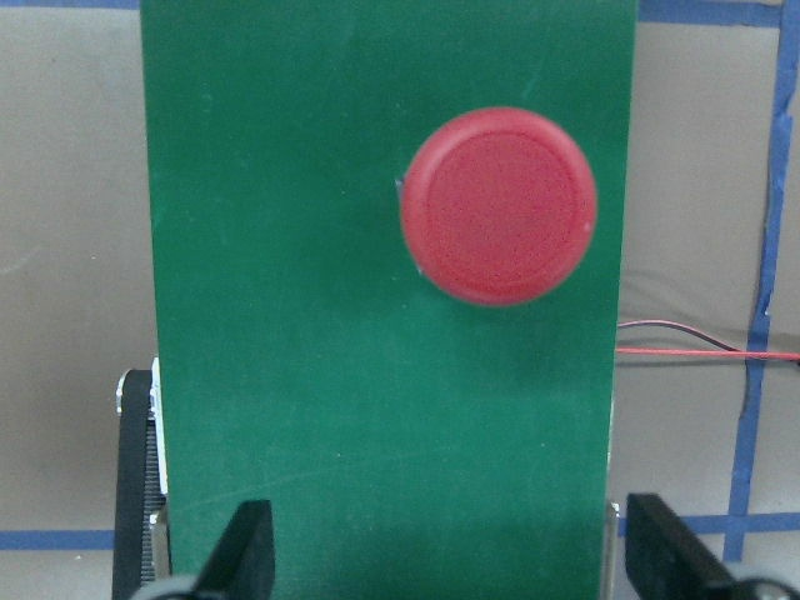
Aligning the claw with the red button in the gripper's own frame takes 1.5 centimeters to the right and 8.3 centimeters up.
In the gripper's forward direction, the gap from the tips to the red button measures 0.7 centimeters.
